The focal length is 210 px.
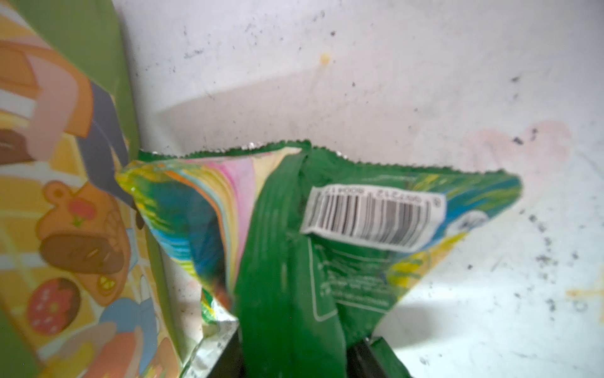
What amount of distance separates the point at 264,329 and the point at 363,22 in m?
0.11

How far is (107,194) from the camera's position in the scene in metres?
0.09

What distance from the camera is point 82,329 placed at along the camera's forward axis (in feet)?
0.23

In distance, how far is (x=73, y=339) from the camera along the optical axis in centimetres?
6.8

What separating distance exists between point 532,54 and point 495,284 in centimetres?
8.8

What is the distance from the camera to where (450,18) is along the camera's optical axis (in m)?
0.08

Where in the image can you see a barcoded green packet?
(359,261)

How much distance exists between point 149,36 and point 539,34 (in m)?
0.16

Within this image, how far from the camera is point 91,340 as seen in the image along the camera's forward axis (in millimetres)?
73

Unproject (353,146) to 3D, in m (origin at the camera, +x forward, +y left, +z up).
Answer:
(0.096, -0.026, 0.022)

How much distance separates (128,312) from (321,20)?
0.14 metres

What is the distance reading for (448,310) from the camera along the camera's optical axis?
104mm

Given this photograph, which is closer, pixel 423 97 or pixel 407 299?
pixel 423 97

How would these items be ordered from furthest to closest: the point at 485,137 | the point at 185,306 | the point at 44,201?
the point at 185,306
the point at 485,137
the point at 44,201

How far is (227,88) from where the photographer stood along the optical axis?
10.1 centimetres

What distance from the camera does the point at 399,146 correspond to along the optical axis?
92 millimetres

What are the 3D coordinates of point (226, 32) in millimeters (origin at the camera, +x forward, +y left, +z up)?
(96, 32, 71)

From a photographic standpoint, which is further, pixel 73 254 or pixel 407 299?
pixel 407 299
